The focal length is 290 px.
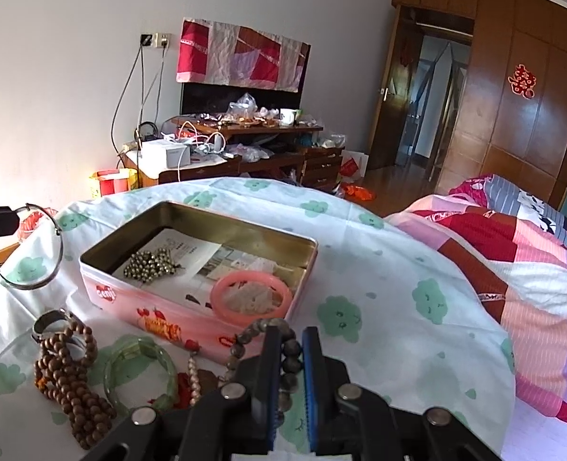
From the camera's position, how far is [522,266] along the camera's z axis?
0.511 m

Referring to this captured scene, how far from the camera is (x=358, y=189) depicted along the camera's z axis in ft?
8.040

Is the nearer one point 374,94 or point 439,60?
point 374,94

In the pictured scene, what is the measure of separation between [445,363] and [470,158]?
299.9cm

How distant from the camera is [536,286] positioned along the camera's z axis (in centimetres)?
44.7

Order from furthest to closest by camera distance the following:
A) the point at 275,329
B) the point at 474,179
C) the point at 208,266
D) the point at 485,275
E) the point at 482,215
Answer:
1. the point at 474,179
2. the point at 482,215
3. the point at 485,275
4. the point at 208,266
5. the point at 275,329

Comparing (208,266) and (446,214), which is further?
(446,214)

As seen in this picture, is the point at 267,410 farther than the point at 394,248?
No

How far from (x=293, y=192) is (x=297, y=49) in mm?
1667

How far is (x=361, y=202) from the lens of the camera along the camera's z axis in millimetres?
2337

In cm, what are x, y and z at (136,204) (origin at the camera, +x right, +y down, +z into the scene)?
(-22.7, -4.4, 40.7)

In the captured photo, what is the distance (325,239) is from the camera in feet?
1.325

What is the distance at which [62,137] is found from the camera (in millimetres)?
1096

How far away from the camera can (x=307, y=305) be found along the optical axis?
0.925ft

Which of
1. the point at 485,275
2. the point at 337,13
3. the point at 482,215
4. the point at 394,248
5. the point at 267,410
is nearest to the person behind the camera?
the point at 267,410

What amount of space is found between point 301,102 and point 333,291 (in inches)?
84.50

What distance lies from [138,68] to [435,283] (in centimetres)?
161.1

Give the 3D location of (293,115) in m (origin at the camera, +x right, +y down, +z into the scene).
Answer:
(0.055, -0.671, 1.601)

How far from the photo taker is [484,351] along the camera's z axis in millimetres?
228

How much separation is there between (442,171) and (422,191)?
0.476 metres

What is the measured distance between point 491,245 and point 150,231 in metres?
0.763

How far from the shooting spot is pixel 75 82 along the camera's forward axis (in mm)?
1015

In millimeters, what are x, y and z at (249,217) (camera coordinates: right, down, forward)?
(-50, -19, 431)
